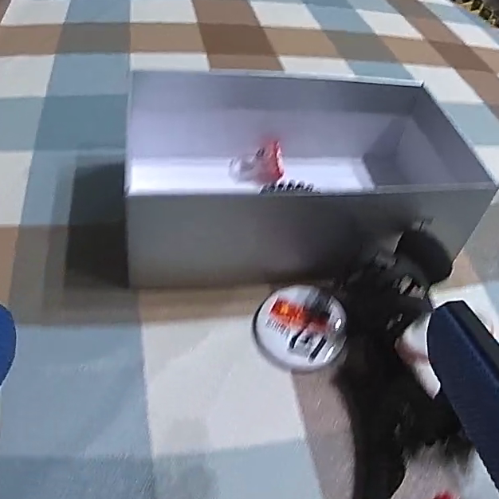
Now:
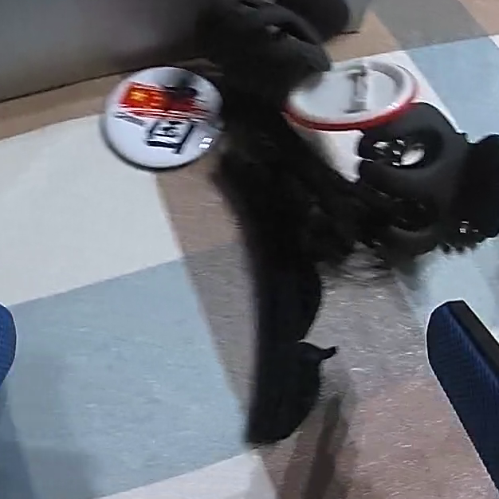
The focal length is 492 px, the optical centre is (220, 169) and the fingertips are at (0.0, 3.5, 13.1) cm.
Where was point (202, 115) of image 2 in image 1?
[331, 332]
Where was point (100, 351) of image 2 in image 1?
[235, 495]
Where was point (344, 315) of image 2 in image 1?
[416, 487]
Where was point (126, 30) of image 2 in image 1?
[280, 256]
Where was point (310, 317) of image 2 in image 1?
[393, 488]
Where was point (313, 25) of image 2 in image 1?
[424, 272]
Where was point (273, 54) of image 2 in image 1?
[398, 303]
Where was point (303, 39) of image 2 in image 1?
[418, 288]
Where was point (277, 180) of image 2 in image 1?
[381, 389]
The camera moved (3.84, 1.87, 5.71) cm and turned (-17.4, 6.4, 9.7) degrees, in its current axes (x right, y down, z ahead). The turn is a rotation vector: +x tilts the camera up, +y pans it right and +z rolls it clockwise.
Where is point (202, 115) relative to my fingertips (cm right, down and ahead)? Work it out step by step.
Same point in image 1: (331, 332)
Lens distortion: too large to triangulate
Depth by eye ≈ 17.2 cm
Right of the camera = (x - centre x) · depth / focal length = (202 - 220) · 17.2 / 492 = -0.6 cm
Down from the camera = (y - centre y) · depth / focal length = (115 - 169) · 17.2 / 492 = -1.9 cm
From the fingertips = (right, down, depth) - fingertips = (-0.6, -1.9, 17.2) - (0.0, 3.5, 13.1) = (-0.6, -5.4, 4.1) cm
Between the fingers? no
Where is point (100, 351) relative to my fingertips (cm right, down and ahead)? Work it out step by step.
Same point in image 1: (235, 495)
Lens distortion: too large to triangulate
Depth by eye ≈ 13.2 cm
Right of the camera ≈ -3.5 cm
Down from the camera ≈ 5.2 cm
From the fingertips = (right, down, depth) - fingertips = (-3.5, 5.2, 13.2) - (0.0, 3.5, 13.1) = (-3.5, 1.7, 0.1) cm
Between the fingers? maybe
